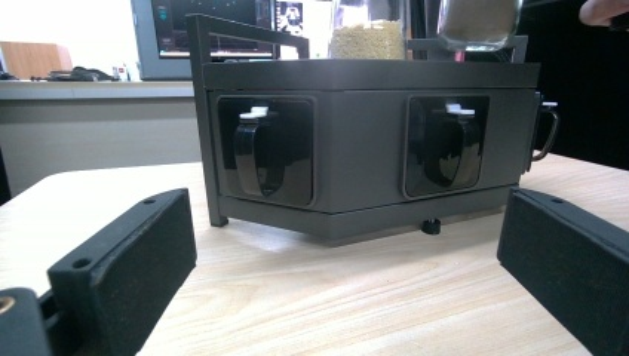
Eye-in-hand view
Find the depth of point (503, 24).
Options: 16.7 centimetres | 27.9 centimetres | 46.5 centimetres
27.9 centimetres
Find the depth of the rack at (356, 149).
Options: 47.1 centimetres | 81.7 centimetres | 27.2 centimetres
27.2 centimetres
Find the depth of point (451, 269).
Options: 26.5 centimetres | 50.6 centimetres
26.5 centimetres
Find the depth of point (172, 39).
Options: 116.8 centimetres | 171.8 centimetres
171.8 centimetres
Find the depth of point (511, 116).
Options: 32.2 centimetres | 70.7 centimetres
32.2 centimetres
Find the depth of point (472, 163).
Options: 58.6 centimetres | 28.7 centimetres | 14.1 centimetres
28.7 centimetres
